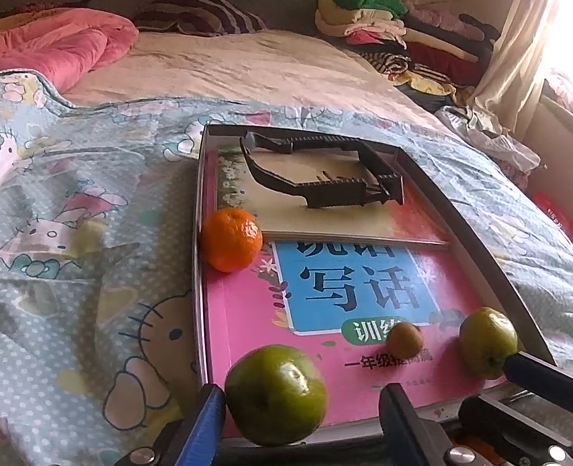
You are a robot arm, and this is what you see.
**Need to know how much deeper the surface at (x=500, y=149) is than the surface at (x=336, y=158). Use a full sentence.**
Seen from the camera, the surface at (x=500, y=149) lies further off than the surface at (x=336, y=158) by about 0.85 meters.

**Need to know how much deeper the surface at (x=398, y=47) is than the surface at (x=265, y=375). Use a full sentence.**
Seen from the camera, the surface at (x=398, y=47) lies further off than the surface at (x=265, y=375) by about 1.33 meters.

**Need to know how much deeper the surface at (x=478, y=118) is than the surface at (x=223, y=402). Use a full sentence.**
Seen from the camera, the surface at (x=478, y=118) lies further off than the surface at (x=223, y=402) by about 1.36 meters.

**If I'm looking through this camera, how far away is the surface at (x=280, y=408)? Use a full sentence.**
The estimated depth of the surface at (x=280, y=408) from the camera is 0.10 meters.

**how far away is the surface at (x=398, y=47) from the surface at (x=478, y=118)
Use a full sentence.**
From the surface at (x=478, y=118) to the surface at (x=398, y=47) it is 0.54 meters.

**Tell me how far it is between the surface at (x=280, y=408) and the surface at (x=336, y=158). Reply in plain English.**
Straight-line distance, the surface at (x=280, y=408) to the surface at (x=336, y=158): 0.29 meters.

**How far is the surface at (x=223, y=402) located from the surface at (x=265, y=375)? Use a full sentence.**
From the surface at (x=223, y=402) to the surface at (x=265, y=375) it is 0.02 meters.

